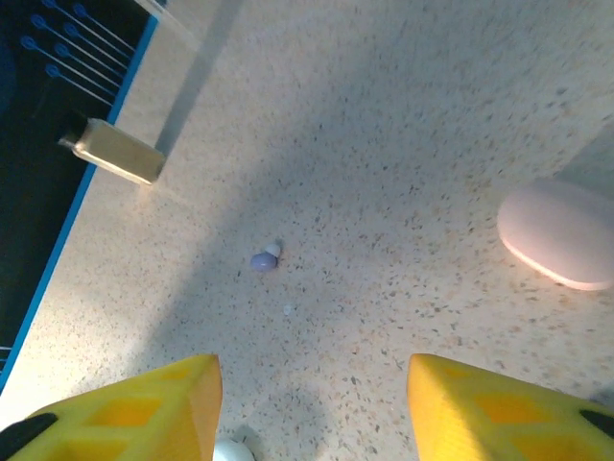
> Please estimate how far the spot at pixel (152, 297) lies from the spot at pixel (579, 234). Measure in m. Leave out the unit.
0.363
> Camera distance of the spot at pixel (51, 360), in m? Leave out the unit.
0.472
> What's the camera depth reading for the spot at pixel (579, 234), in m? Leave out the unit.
0.163
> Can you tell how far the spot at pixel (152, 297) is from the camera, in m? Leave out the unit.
0.385
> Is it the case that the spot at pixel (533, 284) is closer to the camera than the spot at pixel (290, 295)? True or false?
True
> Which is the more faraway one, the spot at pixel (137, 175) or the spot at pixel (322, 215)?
spot at pixel (137, 175)
